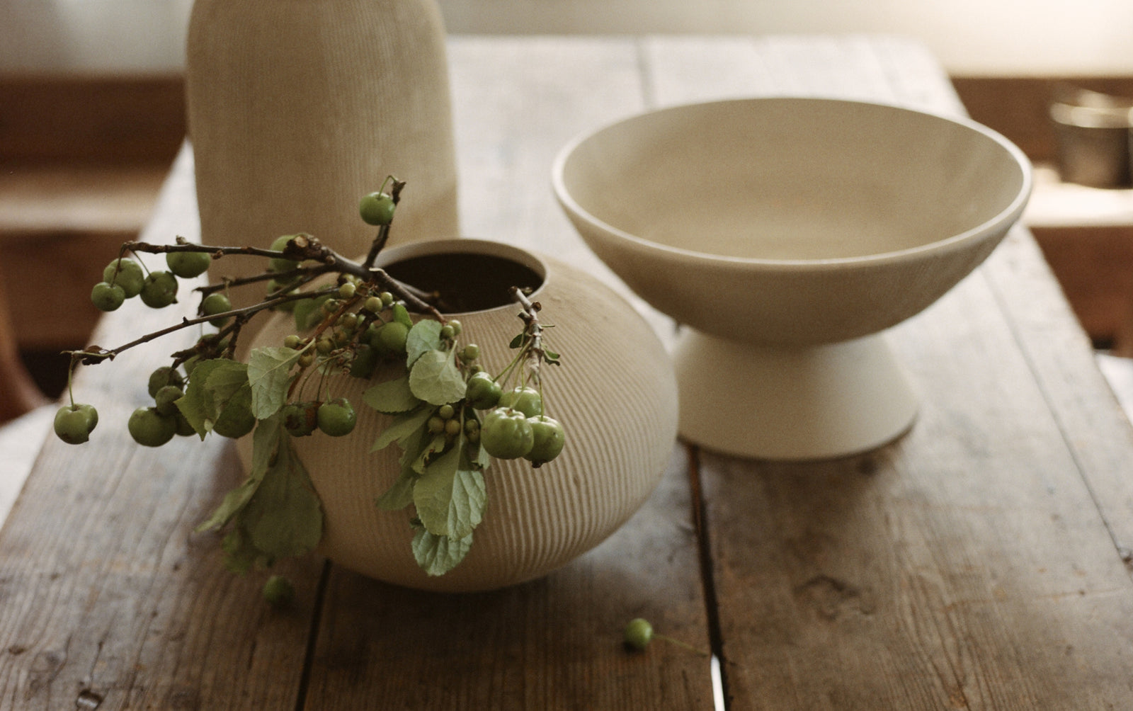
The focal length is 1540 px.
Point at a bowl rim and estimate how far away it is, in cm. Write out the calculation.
Location: (806, 264)
Endpoints: (554, 185), (1027, 196)
Span in the image = √((1027 - 554)² + (196 - 185)²) = 473 px
Physical span ≈ 24.9 cm
Distance from the camera = focal length × physical span / span in the image = 1540 × 24.9 / 473 = 81.1 cm
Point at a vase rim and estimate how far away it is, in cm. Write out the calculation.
Location: (469, 251)
Endpoints: (385, 248), (547, 270)
Span in the image = √((547 - 385)² + (270 - 248)²) = 163 px
Physical span ≈ 8.5 cm
Distance from the camera = focal length × physical span / span in the image = 1540 × 8.5 / 163 = 80.3 cm
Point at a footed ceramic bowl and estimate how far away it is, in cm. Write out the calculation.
Location: (790, 251)
Endpoints: (586, 241), (991, 251)
Span in the image = √((991 - 586)² + (251 - 241)²) = 405 px
Physical span ≈ 24.4 cm
Distance from the camera = focal length × physical span / span in the image = 1540 × 24.4 / 405 = 92.8 cm
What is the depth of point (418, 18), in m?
0.847
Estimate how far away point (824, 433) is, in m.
0.899
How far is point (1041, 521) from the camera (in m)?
0.842
